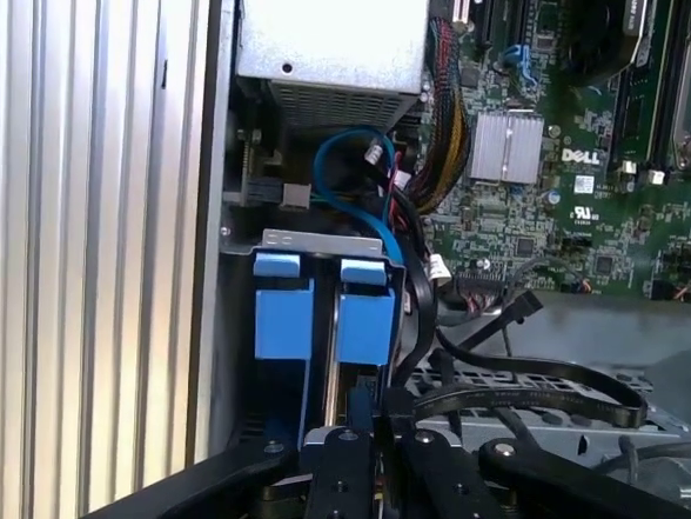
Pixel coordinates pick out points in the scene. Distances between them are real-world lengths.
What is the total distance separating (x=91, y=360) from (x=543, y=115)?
0.349 metres

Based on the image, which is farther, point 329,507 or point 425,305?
point 425,305

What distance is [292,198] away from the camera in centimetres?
22.1

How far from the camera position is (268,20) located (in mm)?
152

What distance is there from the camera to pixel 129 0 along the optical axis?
29.9cm

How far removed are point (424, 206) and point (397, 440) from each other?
6.02 inches

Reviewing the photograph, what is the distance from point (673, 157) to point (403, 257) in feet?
0.744

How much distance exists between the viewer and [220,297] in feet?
0.553

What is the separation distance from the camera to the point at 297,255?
171 millimetres

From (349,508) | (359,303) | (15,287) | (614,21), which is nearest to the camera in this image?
(349,508)

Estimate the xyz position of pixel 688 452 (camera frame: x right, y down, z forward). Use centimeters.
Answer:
(15.9, 8.9, 21.4)

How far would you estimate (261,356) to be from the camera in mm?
172

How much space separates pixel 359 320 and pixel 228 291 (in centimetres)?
5.3

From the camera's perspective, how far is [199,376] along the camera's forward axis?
16.0cm

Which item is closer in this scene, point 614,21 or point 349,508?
point 349,508

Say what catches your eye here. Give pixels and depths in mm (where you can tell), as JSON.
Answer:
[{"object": "disk", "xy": [366, 318], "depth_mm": 174}, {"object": "grey drive cage", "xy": [315, 239], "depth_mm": 170}, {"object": "blue cable", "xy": [320, 166]}]

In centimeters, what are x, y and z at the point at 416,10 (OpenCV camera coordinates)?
(2.4, -8.3, 15.4)

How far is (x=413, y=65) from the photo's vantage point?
15.6 centimetres
